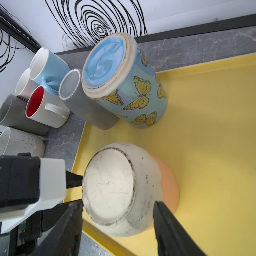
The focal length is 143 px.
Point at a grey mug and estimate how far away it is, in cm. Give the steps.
Location: (86, 104)
Edges: (64, 76), (106, 129)
Span in pixels = √((106 - 64)² + (129 - 76)²) = 68 px
True span ≈ 11.7 cm
Depth = focal length · true span / span in pixels = 143 · 11.7 / 68 = 24.6 cm
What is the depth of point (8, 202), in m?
0.09
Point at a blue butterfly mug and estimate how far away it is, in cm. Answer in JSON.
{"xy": [128, 84], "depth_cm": 15.7}
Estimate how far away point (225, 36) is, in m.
0.21
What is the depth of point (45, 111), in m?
0.34
